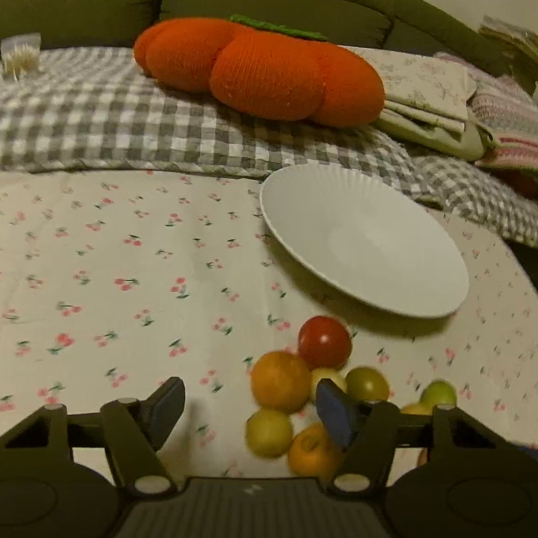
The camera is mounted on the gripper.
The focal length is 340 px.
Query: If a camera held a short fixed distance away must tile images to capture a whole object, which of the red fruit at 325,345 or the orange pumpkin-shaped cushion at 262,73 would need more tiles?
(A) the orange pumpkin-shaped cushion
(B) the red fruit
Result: (A) the orange pumpkin-shaped cushion
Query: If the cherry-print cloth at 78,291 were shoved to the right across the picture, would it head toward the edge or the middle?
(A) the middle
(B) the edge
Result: (A) the middle
